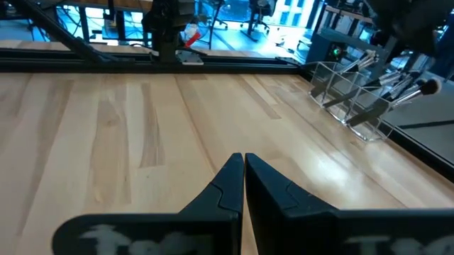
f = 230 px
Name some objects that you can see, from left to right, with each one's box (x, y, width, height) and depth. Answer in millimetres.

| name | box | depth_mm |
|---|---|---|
| black office chair | [240, 0, 37, 42] | 4487 |
| clear plastic organizer | [309, 62, 85, 80] | 429 |
| makeup brush | [391, 78, 51, 30] | 356 |

